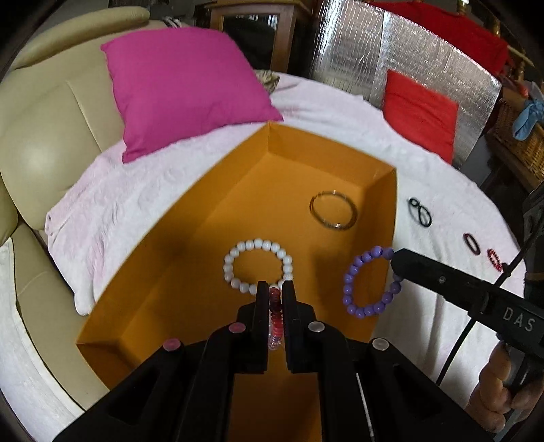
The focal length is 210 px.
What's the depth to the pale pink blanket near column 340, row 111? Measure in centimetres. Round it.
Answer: 54 cm.
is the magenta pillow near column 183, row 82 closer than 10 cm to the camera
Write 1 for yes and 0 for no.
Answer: 0
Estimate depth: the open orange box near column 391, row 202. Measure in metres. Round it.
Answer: 0.21 m.
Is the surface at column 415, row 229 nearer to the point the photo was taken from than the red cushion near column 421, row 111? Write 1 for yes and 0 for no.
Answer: 1
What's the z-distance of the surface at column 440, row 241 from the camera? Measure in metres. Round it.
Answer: 0.27 m.
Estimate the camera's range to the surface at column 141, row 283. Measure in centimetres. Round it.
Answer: 17 cm.
